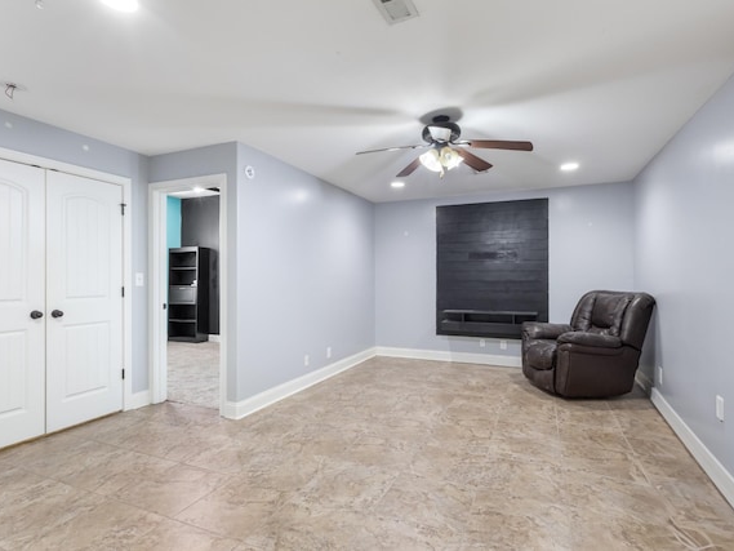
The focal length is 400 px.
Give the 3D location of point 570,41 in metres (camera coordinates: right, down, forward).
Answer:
(1.03, -1.18, 2.01)

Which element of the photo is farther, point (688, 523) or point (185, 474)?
point (185, 474)

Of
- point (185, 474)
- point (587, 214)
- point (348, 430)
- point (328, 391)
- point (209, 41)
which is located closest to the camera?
point (209, 41)

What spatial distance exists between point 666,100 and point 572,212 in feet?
8.99

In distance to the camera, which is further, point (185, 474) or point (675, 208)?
point (675, 208)

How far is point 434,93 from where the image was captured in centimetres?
257

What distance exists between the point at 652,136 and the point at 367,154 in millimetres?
2439

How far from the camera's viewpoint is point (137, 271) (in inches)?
151

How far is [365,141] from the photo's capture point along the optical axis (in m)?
3.46

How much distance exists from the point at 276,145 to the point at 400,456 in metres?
2.78

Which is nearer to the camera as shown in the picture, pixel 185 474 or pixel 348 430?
pixel 185 474

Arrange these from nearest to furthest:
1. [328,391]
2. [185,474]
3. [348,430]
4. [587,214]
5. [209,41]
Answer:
[209,41] < [185,474] < [348,430] < [328,391] < [587,214]

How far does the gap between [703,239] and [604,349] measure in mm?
1519

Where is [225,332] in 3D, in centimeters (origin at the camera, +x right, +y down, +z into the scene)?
(-127, 51, 355)

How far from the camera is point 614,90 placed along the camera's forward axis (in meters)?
2.54

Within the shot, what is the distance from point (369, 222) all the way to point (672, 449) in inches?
175

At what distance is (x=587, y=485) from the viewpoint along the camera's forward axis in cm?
240

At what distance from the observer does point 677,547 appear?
1.86 meters

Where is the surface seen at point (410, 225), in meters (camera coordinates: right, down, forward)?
(0.67, -0.78, 6.14)

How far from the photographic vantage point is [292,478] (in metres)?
2.49

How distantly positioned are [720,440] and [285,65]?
339 centimetres

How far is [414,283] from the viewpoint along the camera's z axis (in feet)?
20.1

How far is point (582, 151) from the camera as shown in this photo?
3.78m
